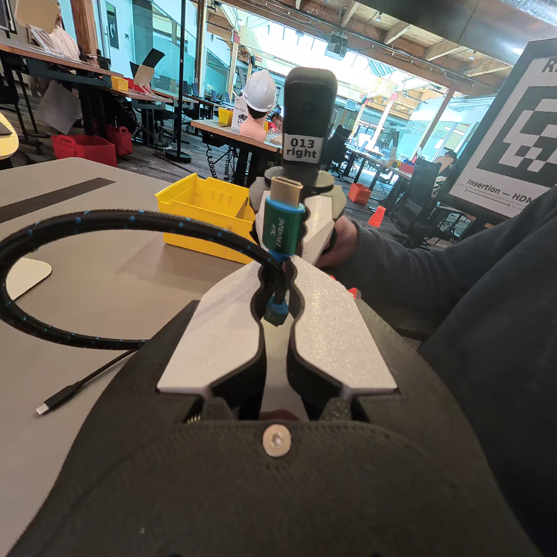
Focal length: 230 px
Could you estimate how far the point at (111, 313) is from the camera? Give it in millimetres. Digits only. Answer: 327
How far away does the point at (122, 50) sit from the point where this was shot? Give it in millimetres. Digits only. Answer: 4962
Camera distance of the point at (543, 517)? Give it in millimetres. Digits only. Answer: 175
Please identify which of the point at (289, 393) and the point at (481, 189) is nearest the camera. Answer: point at (289, 393)
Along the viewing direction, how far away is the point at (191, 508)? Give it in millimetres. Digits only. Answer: 40
